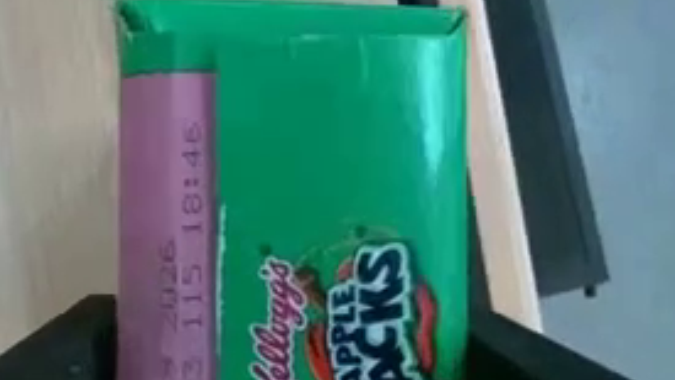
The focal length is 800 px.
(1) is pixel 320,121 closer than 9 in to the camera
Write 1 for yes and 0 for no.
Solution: 1
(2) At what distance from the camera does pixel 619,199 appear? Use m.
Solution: 1.272 m
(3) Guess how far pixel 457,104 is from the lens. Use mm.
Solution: 97 mm
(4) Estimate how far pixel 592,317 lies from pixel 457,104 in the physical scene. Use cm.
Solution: 122.5 cm
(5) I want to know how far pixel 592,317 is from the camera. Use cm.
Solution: 125.2 cm
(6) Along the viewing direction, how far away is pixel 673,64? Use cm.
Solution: 130.6 cm
